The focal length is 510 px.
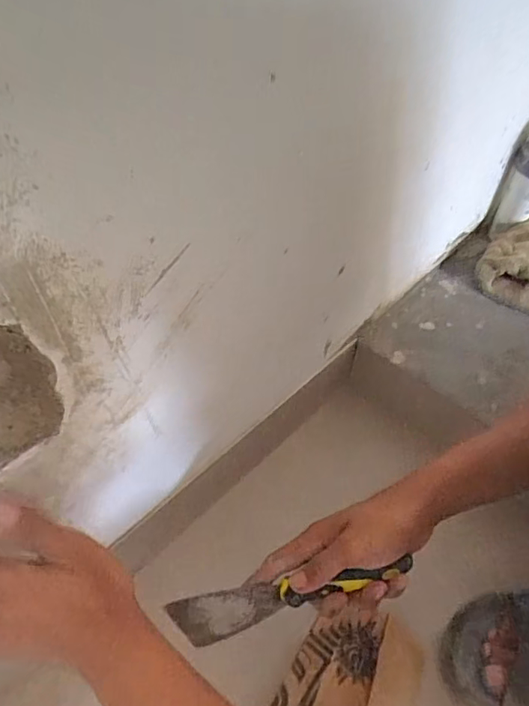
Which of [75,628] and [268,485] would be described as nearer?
[75,628]

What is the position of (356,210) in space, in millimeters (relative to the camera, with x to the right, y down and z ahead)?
(83, -129, 467)

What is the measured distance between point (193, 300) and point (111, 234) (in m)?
0.094

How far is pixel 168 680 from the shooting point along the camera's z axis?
299 mm

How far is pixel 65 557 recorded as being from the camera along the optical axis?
30.7 cm

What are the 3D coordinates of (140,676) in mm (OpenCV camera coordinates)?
(-72, 187, 298)

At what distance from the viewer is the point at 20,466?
31.9cm

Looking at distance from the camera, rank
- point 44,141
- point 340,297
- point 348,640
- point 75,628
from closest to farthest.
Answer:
point 44,141, point 75,628, point 348,640, point 340,297

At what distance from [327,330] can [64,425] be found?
314 millimetres

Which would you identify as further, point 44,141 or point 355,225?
point 355,225

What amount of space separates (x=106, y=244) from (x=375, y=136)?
0.253 meters

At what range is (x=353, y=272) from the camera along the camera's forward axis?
1.731 ft

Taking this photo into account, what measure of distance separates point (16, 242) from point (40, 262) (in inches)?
0.69

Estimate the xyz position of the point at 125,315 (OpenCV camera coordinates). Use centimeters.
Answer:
(-8.4, -2.2, 31.1)

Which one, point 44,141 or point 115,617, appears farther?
point 115,617

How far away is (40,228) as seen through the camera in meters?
0.235

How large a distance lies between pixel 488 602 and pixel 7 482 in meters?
0.474

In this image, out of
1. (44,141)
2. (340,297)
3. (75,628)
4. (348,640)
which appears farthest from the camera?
(340,297)

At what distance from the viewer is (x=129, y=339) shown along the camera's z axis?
32.7cm

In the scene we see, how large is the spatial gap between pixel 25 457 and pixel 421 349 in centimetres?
47.7

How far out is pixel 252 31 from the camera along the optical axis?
0.794 ft

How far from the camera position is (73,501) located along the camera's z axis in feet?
1.265

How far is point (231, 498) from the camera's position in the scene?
25.27 inches
